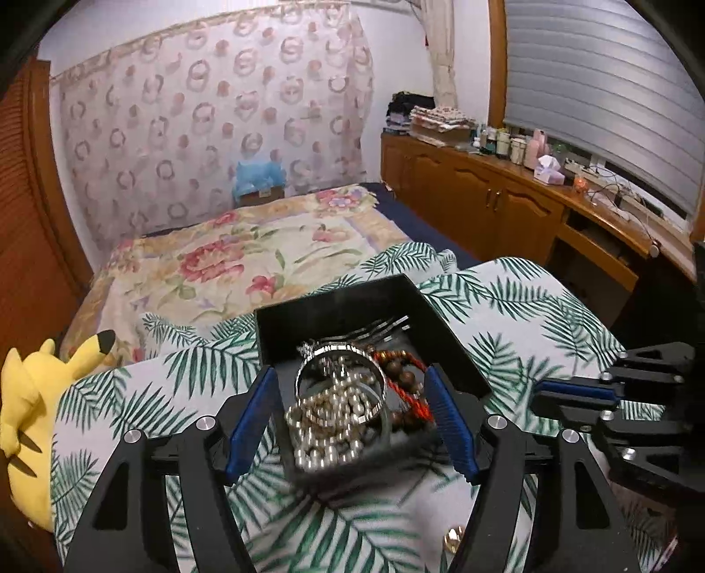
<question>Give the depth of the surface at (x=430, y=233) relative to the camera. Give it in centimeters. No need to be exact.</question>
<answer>101 cm.</answer>
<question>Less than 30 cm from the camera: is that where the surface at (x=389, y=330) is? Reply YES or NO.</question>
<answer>YES.</answer>
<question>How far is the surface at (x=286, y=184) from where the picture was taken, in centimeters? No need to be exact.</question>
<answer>184 cm.</answer>
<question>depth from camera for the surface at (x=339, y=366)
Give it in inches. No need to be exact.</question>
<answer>8 in.</answer>
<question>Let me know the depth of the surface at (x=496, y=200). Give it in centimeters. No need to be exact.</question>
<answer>118 cm.</answer>
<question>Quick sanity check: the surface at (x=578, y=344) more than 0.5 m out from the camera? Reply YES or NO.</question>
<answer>NO.</answer>
